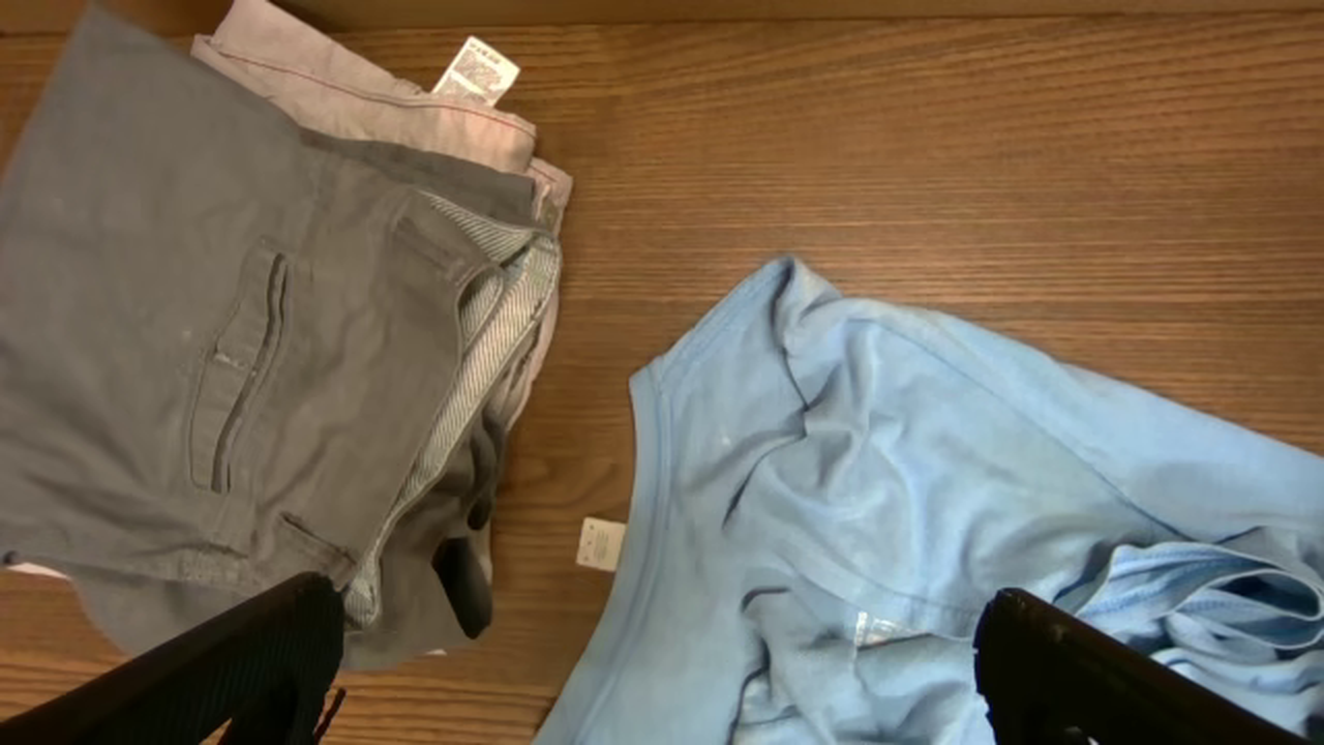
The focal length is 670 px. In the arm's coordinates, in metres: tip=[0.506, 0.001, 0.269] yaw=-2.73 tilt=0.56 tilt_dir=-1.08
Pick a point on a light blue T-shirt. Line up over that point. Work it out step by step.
Light blue T-shirt: pixel (894, 468)
Going straight down, the gripper lands at: (687, 489)
Offset right in the picture: about 0.110 m
Offset up in the picture: about 0.011 m
Picture right, in the arm's axes = (cos(yaw), sin(yaw)) = (cos(-2.73), sin(-2.73)) = (-0.916, -0.400)
Picture up, in the arm's axes = (-sin(yaw), cos(yaw)) = (0.400, -0.916)
Move = offset right * picture right + offset up * picture up = 0.110 * (-0.916, -0.400) + 0.011 * (0.400, -0.916) = (-0.096, -0.054) m
Target = tip + move = (0.506, 0.001) + (-0.096, -0.054) = (0.410, -0.053) m
Distance to move = sqrt((-0.096)^2 + (-0.054)^2) = 0.110 m
Lined up to begin with (within 0.02 m)? 0.110 >= 0.02, so no
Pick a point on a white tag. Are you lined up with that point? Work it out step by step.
White tag: pixel (480, 75)
Going straight down, the gripper lands at: (687, 489)
Offset right in the picture: about -0.121 m
Offset up in the picture: about 0.240 m
Picture right, in the arm's axes = (cos(yaw), sin(yaw)) = (cos(-2.73), sin(-2.73)) = (-0.916, -0.400)
Picture up, in the arm's axes = (-sin(yaw), cos(yaw)) = (0.400, -0.916)
Move = offset right * picture right + offset up * picture up = -0.121 * (-0.916, -0.400) + 0.240 * (0.400, -0.916) = (0.207, -0.171) m
Target = tip + move = (0.506, 0.001) + (0.207, -0.171) = (0.713, -0.170) m
Distance to move = sqrt(0.207^2 + (-0.171)^2) = 0.268 m
Lined up (within 0.02 m)? 0.268 >= 0.02, so no
